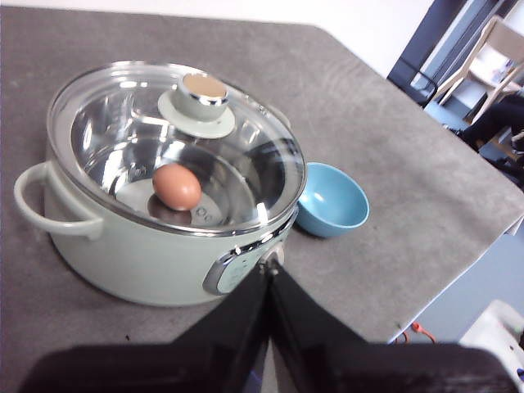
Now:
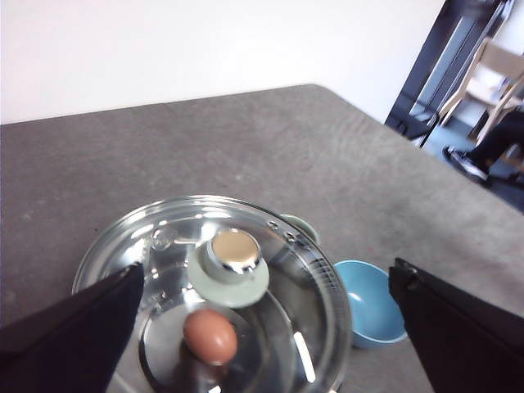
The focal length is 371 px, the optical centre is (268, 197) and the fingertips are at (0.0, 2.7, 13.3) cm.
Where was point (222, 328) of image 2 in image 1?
[189, 180]
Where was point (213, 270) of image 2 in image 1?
[182, 102]
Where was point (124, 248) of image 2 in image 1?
[105, 93]
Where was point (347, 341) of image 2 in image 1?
[299, 190]
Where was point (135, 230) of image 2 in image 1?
[117, 82]
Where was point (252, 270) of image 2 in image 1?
[218, 107]
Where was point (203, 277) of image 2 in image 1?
[175, 113]
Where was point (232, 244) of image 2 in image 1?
[202, 85]
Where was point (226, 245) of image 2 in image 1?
[196, 84]
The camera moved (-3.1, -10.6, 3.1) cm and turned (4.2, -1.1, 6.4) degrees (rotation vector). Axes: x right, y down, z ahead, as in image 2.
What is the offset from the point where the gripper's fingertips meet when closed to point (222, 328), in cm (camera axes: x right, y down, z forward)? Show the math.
In image 1: (189, 180)
Lens distortion: small
Corrected for the turn = (189, 180) rotated by (-4.2, 1.1, -6.4) degrees = (197, 216)
Shift in y = 216 - 328 = -112 px
Pixels from centre = 216 - 197 = 19 px
Depth = (focal length · move down - pixels from centre · move ahead) / shift = (371 · (-10.6) - 19 · 3.1) / (-112) = (-3932.6 - 58.9) / (-112) = -3991.5 / (-112) = 35.6 cm
Right of the camera = (x - centre x) · depth / focal length = (222 - 268) · 35.6 / 371 = -4.4 cm
Down from the camera = (y - centre y) · depth / focal length = (328 - 197) · 35.6 / 371 = 12.6 cm
From the fingertips = (right, down, depth) - fingertips = (-4.4, 12.6, 35.6) - (0.0, 2.7, 13.3) = (-4.4, 9.9, 22.3) cm
Would closing now pinch that exact spot? no
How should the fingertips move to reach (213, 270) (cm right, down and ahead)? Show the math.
In image 1: (182, 102)
Lens distortion: small
Corrected for the turn = (182, 102) rotated by (-4.2, 1.1, -6.4) degrees = (182, 140)
Shift in y = 140 - 270 = -130 px
Pixels from centre = 140 - 197 = -57 px
Depth = (focal length · move down - pixels from centre · move ahead) / shift = (371 · (-10.6) - (-57) · 3.1) / (-130) = (-3932.6 - (-176.7)) / (-130) = -3755.9 / (-130) = 28.9 cm
Right of the camera = (x - centre x) · depth / focal length = (213 - 268) · 28.9 / 371 = -4.3 cm
Down from the camera = (y - centre y) · depth / focal length = (270 - 197) · 28.9 / 371 = 5.7 cm
From the fingertips = (right, down, depth) - fingertips = (-4.3, 5.7, 28.9) - (0.0, 2.7, 13.3) = (-4.3, 3.0, 15.6) cm
Would closing now pinch that exact spot? no
